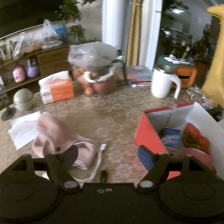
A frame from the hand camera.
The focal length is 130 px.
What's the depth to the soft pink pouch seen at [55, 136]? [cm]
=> about 29.5 cm
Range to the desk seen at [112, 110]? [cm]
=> about 46.0 cm
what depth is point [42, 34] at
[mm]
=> about 1230 mm
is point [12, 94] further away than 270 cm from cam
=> no
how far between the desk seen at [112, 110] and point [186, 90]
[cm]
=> about 41.7 cm
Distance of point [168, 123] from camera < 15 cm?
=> no
